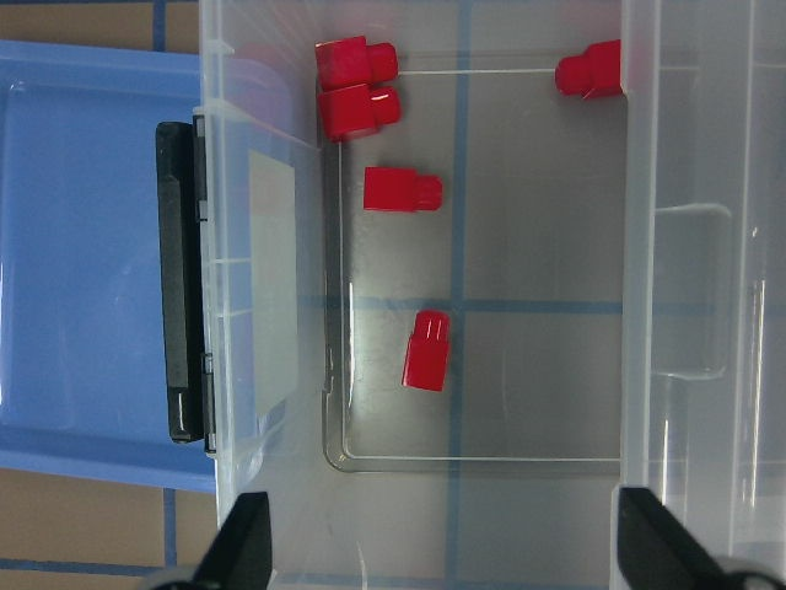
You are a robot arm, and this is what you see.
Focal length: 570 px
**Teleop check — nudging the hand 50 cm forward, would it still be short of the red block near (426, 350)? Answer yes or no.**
no

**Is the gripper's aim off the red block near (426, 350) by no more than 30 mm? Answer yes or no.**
yes

